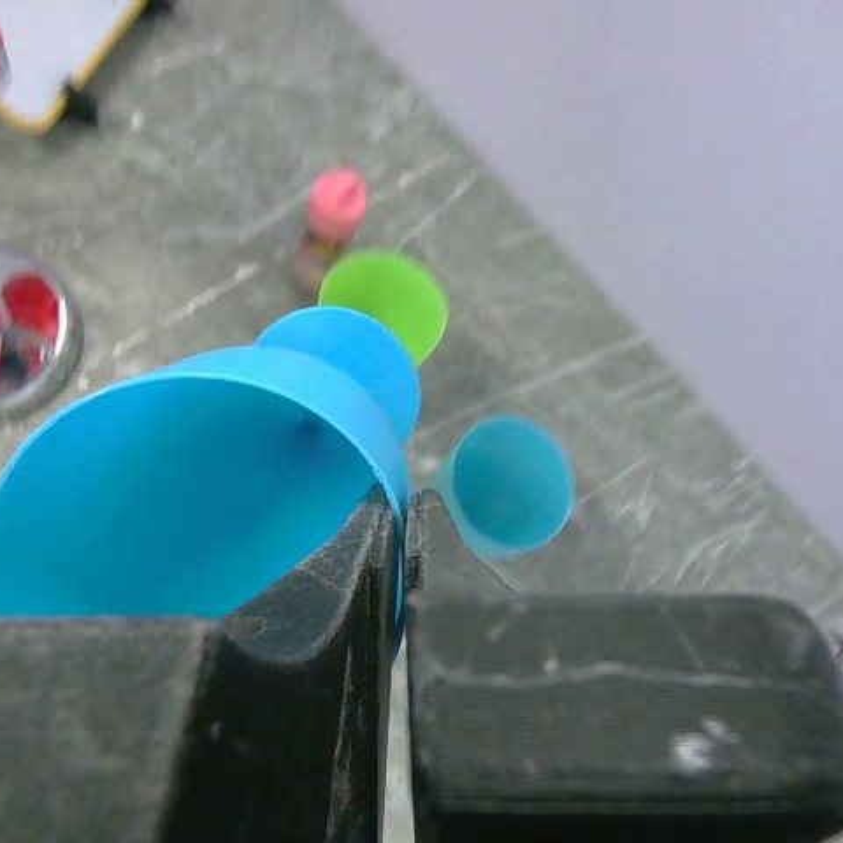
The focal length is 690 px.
the small pink-capped bottle located at [338, 202] grasp width ... 3.4 cm
lens-to-cup located at [504, 483] distance ... 48.4 cm
Euclidean the small pink-capped bottle located at [338, 202]–the cup located at [504, 483] ... 23.6 cm
